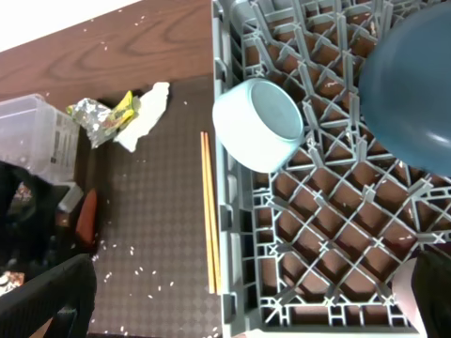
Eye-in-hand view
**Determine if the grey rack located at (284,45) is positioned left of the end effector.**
no

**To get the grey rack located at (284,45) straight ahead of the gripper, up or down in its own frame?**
up

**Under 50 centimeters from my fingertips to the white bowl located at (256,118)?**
yes

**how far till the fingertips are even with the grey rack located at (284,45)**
~420 millimeters

